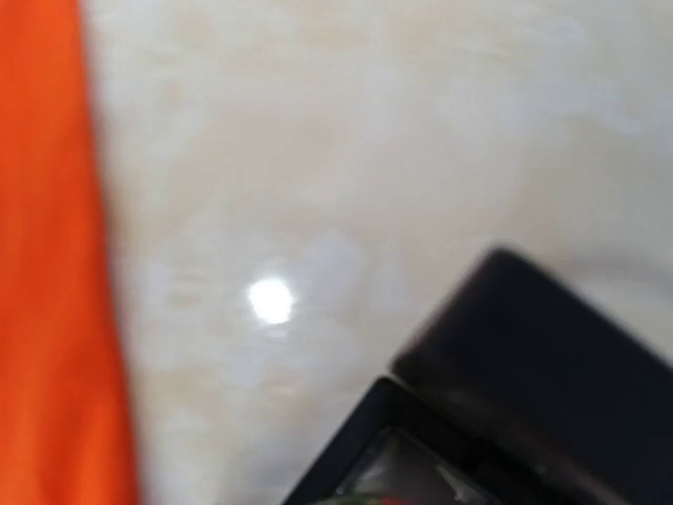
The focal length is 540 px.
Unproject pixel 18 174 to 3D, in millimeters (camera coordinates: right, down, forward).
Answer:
(-75, -19, 117)

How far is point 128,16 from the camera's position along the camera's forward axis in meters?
0.129

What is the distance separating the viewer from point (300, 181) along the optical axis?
0.115 m

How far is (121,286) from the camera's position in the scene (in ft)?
0.367

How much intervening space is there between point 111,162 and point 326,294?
0.059 meters

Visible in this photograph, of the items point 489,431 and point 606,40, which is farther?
point 606,40

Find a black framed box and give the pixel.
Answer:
(505,400)

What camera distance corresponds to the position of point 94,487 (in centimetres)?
10.0

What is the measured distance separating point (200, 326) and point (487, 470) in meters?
0.063

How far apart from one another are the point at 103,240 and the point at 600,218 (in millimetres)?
110

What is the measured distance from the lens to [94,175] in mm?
117

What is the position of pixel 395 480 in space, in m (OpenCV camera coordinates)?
(0.012, 0.042, 0.095)

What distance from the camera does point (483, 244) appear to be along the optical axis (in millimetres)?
110

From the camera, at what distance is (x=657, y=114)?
0.115m

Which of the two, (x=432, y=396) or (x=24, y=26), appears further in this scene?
(x=24, y=26)

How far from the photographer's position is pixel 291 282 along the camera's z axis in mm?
110

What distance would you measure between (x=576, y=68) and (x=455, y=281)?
0.061 m
